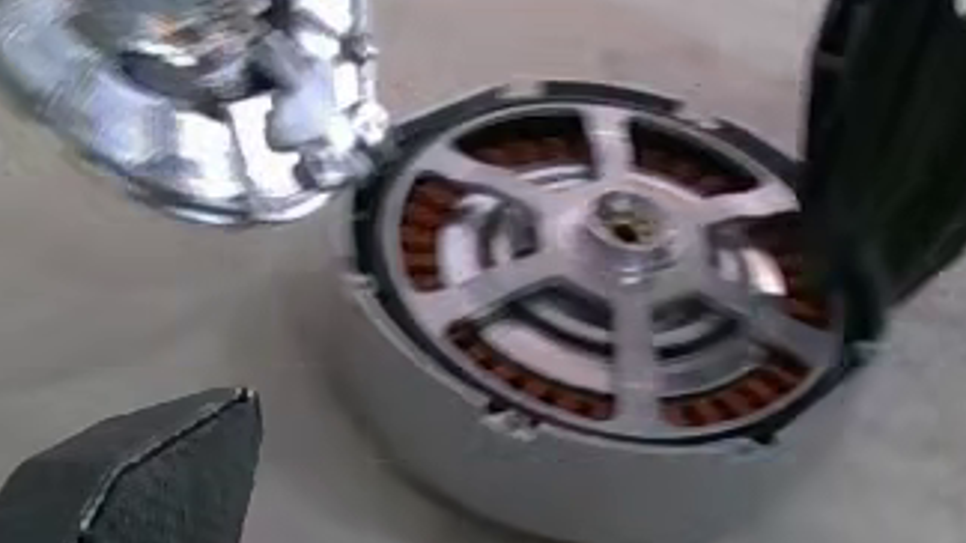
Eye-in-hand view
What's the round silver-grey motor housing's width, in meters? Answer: Maybe 0.089 meters.
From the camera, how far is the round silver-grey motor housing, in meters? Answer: Its depth is about 0.180 meters.
